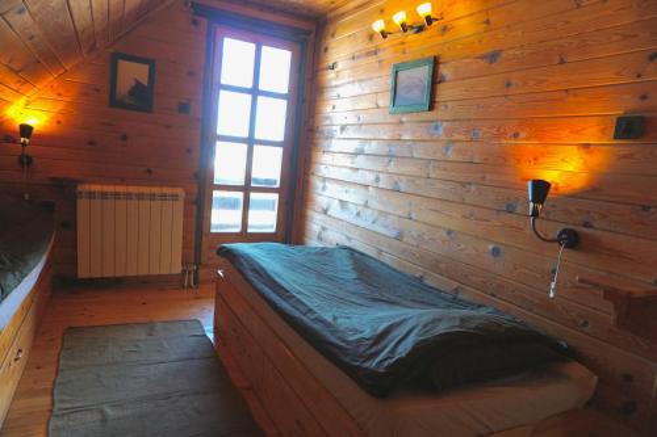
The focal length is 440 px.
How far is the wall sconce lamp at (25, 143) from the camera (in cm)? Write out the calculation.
Opposite edges: (26, 122), (26, 168)
True span ≈ 31.0 cm
Span in the image = 168 - 122 = 46 px
Depth = focal length * true span / span in the image = 440 * 31.0 / 46 = 296.5 cm
